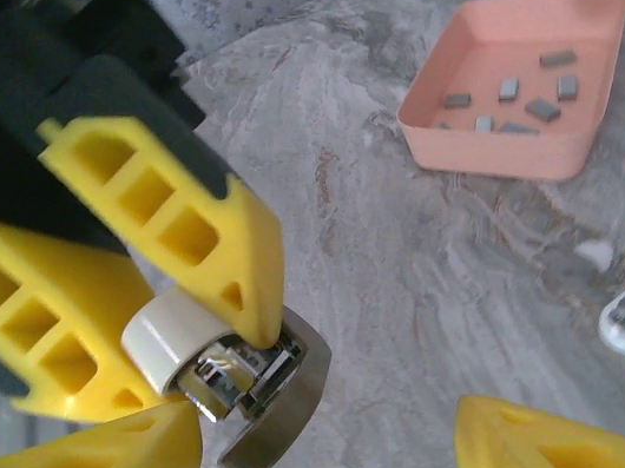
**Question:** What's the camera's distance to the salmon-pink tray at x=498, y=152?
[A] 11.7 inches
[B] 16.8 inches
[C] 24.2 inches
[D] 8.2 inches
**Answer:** A

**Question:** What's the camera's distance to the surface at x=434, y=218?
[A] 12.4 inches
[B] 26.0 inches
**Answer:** A

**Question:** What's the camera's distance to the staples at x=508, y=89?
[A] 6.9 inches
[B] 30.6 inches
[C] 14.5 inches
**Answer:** C

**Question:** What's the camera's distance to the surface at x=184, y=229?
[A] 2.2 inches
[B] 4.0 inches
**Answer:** B

